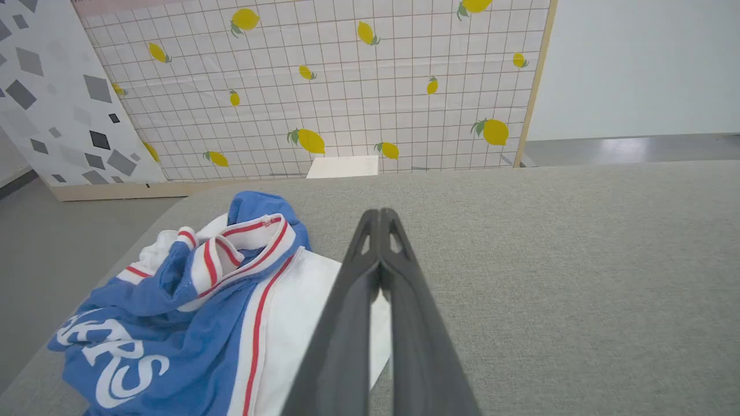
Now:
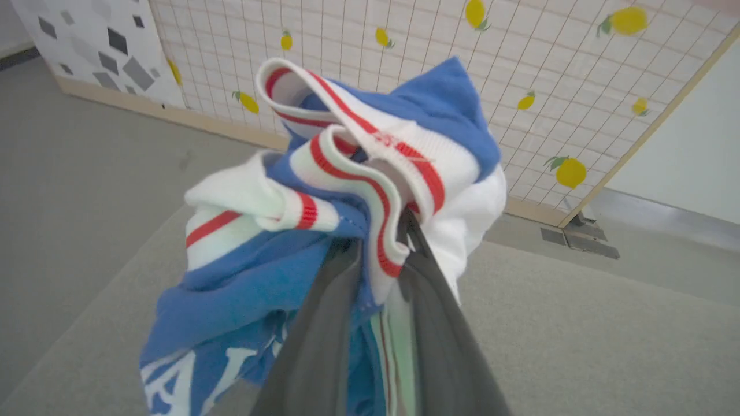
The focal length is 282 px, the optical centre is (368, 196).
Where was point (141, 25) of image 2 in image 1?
[117, 121]
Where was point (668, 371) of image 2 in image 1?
[541, 199]
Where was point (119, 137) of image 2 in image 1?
[113, 221]
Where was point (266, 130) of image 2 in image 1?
[239, 178]
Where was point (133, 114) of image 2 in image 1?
[123, 201]
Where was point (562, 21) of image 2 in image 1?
[429, 18]
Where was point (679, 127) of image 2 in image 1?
[574, 70]
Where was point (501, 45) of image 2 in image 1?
[394, 50]
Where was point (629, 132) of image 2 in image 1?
[522, 82]
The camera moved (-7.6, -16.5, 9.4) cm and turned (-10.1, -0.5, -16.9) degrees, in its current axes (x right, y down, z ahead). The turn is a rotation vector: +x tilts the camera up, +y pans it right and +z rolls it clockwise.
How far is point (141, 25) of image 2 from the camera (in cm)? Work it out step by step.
Match in image 1: (117, 121)
Lens distortion: too large to triangulate
Depth ≈ 74.1 cm
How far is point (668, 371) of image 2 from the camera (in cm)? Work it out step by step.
Match in image 1: (541, 199)
Lens distortion: too large to triangulate
Depth ≈ 25.0 cm
